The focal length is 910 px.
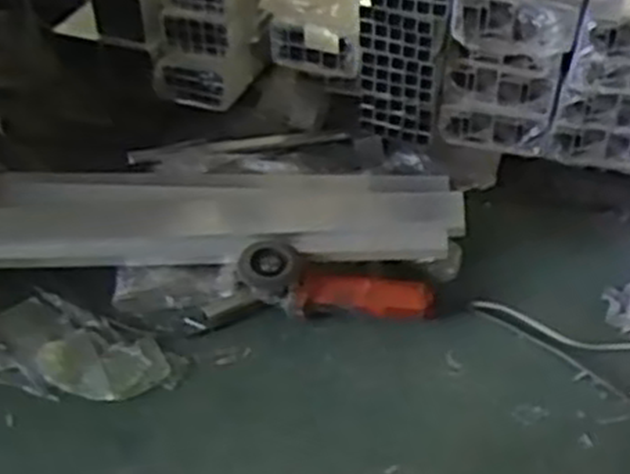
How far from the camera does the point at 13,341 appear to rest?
4.400 ft

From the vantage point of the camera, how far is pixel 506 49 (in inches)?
54.37

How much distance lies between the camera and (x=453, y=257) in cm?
140.3

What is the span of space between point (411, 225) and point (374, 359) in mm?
205

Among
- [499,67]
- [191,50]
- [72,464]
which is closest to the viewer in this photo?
[72,464]

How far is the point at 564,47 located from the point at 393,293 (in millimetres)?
442

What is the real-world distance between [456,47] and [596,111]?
0.238 m

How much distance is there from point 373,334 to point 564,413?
0.952ft

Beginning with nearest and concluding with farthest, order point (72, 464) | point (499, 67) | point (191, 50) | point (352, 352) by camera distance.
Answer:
point (72, 464)
point (352, 352)
point (499, 67)
point (191, 50)

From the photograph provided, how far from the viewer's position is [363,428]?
3.942 feet

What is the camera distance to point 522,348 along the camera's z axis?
1.295 m

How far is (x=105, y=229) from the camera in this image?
55.91 inches

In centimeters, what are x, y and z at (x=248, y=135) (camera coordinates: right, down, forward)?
(-11.8, -18.2, 163.3)

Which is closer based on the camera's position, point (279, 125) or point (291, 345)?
point (291, 345)

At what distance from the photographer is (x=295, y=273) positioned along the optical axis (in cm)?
129.6

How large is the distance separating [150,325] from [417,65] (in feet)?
1.903

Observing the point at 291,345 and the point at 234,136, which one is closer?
the point at 291,345

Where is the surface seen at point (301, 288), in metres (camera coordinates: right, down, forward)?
(-0.020, 0.074, 1.300)

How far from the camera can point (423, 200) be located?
1361mm

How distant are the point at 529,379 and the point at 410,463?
0.218 m

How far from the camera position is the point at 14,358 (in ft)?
4.340

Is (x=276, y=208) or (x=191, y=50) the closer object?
(x=276, y=208)

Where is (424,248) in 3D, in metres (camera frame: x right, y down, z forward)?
(0.159, 0.017, 1.316)
